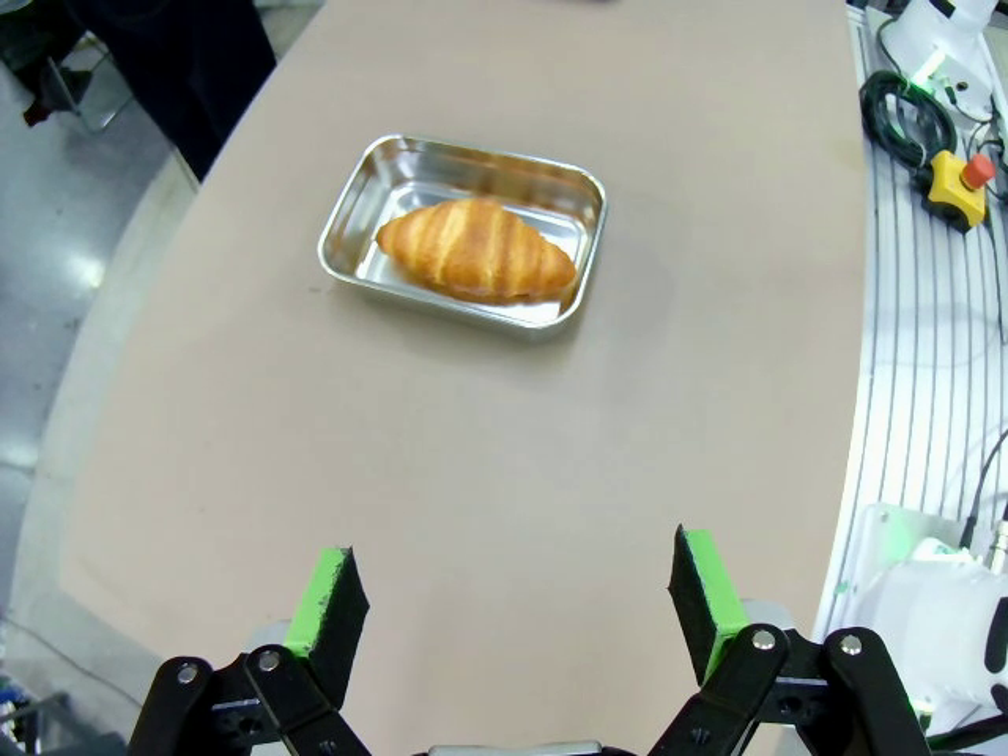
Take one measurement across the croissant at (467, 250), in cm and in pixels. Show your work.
Actual size ≈ 12.9 cm
Edge pixels: (383, 250), (559, 250)
Size in pixels = 559 − 383 = 176 px
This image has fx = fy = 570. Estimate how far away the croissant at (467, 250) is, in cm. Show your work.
Depth = focal length × actual size ÷ size in pixels = 570 × 12.9 ÷ 176 = 41.8 cm
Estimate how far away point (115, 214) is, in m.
1.566
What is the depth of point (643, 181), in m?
0.444
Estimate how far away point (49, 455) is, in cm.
138.6
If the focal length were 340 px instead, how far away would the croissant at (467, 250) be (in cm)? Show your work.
Depth = focal length × actual size ÷ size in pixels = 340 × 12.9 ÷ 176 = 24.9 cm
